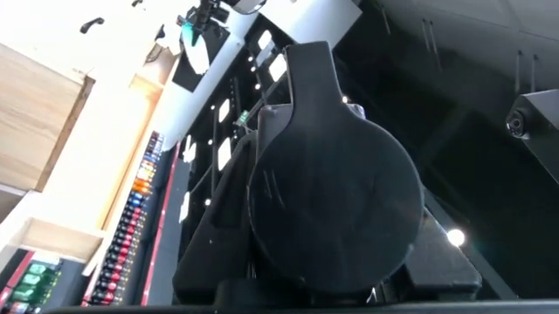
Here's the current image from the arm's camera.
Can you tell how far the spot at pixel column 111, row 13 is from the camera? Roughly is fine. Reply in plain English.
The distance from the camera to the spot at pixel column 111, row 13 comes out to 28 inches.
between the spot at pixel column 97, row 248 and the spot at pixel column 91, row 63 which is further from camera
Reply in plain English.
Looking at the spot at pixel column 97, row 248 and the spot at pixel column 91, row 63, the one further back is the spot at pixel column 97, row 248.
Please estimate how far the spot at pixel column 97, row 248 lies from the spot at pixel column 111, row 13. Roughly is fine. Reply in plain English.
The segment joining the spot at pixel column 97, row 248 and the spot at pixel column 111, row 13 has a length of 24 inches.
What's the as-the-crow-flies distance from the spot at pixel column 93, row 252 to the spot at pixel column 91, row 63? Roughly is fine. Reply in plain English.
The distance of the spot at pixel column 93, row 252 from the spot at pixel column 91, row 63 is about 20 inches.
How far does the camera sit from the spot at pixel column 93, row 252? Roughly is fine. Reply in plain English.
The spot at pixel column 93, row 252 has a depth from the camera of 30 inches.
